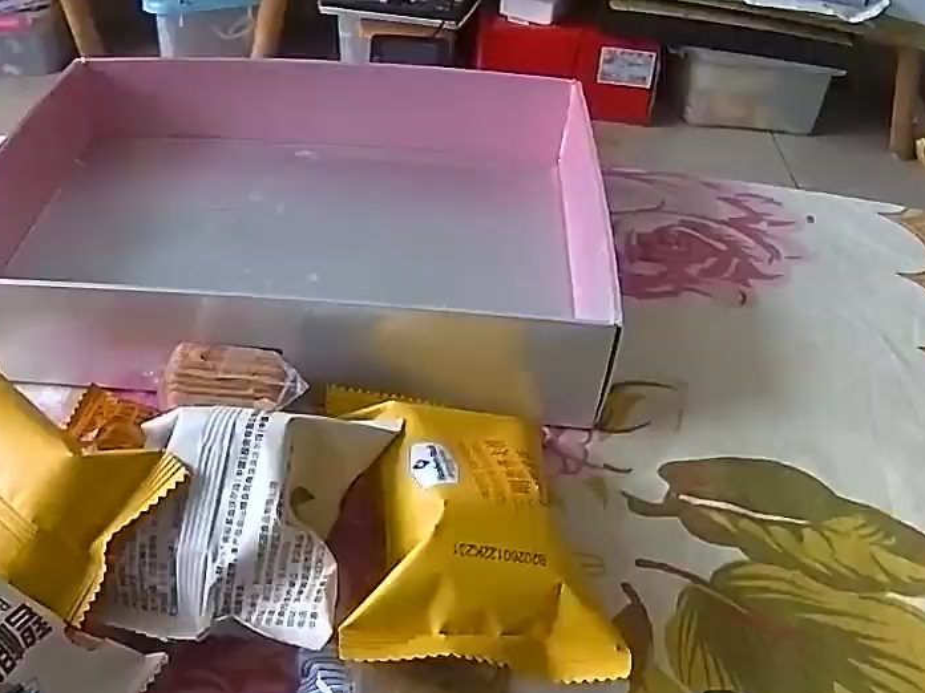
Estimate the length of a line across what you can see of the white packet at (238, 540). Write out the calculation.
Real size ~ 5.8 cm
Endpoints: (215, 624), (275, 412)
Size in the image = sqrt((275 - 215)**2 + (624 - 412)**2) = 220 px
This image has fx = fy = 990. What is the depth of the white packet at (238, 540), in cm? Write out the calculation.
Depth = focal length * real size / size in the image = 990 * 5.8 / 220 = 26.1 cm
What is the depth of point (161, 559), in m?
0.257
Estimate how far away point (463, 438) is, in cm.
28.9
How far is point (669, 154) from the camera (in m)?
1.141
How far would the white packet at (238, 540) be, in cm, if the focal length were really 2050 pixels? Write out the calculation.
Depth = focal length * real size / size in the image = 2050 * 5.8 / 220 = 54.0 cm
